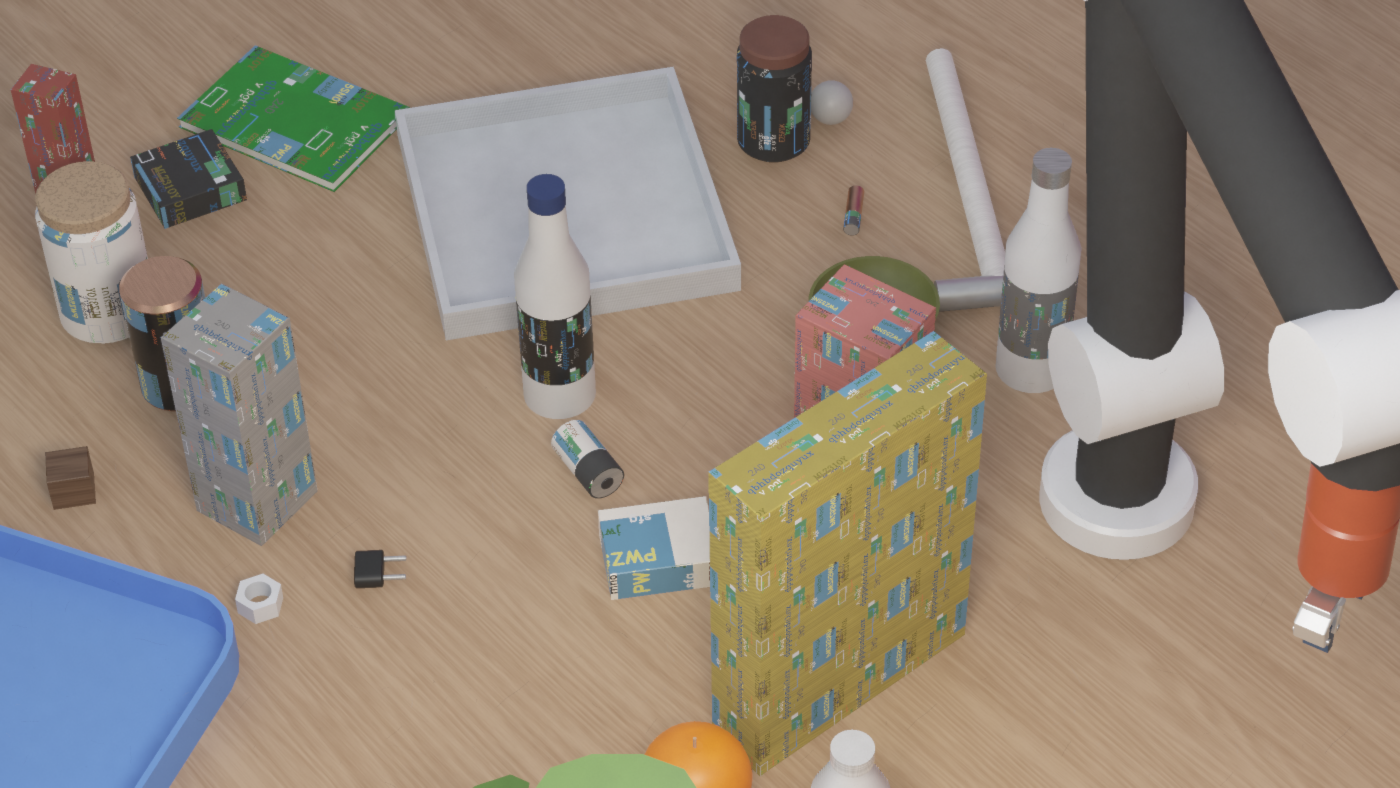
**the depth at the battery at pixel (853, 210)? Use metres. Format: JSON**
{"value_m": 2.55}

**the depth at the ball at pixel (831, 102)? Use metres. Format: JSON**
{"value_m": 2.62}

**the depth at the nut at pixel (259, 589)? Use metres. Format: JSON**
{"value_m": 2.27}

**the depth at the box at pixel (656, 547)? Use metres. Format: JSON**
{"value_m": 2.27}

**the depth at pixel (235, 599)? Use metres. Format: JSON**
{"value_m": 2.26}

